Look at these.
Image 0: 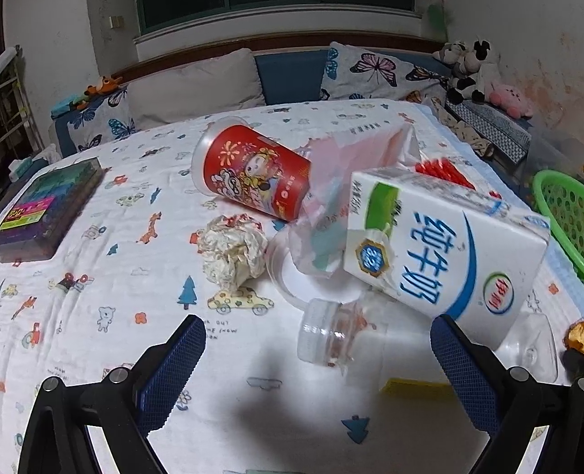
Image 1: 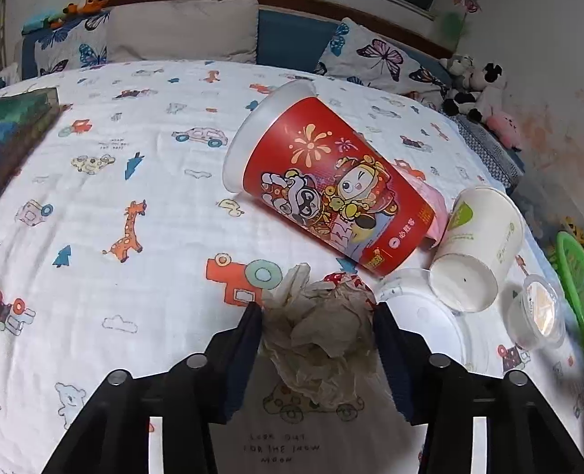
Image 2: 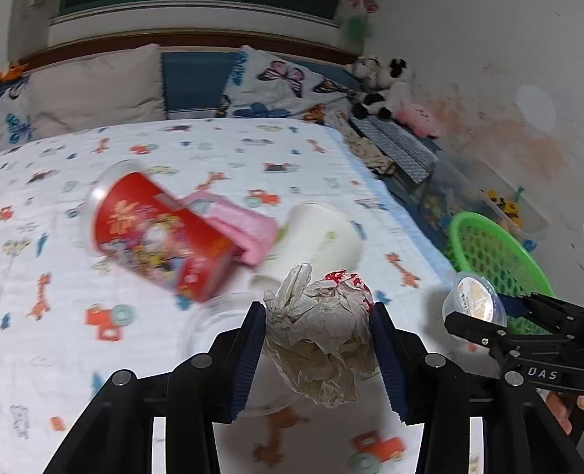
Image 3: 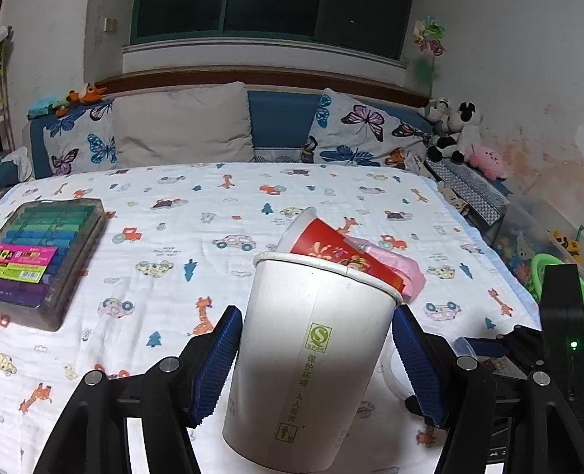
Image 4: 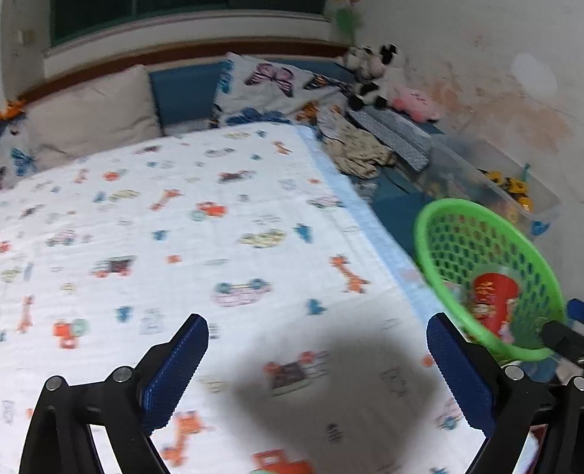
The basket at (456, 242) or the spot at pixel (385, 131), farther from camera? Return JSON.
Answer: {"answer": "spot at pixel (385, 131)"}
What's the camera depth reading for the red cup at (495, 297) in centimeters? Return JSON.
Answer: {"answer_cm": 28.8}
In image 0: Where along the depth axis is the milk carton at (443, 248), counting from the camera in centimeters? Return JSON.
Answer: {"answer_cm": 11.5}
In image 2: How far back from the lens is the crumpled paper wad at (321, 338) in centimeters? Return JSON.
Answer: {"answer_cm": 10.6}
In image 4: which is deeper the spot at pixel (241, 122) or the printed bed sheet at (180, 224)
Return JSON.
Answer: {"answer": "spot at pixel (241, 122)"}
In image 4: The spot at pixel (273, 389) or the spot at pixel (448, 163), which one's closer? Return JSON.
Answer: {"answer": "spot at pixel (273, 389)"}
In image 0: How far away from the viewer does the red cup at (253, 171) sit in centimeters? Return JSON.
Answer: {"answer_cm": 23.7}
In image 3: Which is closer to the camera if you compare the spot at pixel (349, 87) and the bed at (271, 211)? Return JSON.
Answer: {"answer": "bed at (271, 211)"}
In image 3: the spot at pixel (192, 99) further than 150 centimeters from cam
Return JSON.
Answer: {"answer": false}
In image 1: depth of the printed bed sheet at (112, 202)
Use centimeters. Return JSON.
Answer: {"answer_cm": 17.5}
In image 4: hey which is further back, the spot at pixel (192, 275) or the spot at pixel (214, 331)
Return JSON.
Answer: {"answer": "spot at pixel (192, 275)"}
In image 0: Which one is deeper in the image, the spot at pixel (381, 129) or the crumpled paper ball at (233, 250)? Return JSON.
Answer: {"answer": "crumpled paper ball at (233, 250)"}
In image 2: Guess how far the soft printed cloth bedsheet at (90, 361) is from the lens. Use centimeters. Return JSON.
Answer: {"answer_cm": 15.3}
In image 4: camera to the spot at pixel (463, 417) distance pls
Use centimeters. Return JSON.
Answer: {"answer_cm": 16.3}
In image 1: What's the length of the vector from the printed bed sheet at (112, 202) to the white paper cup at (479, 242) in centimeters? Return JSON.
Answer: {"answer_cm": 25.5}
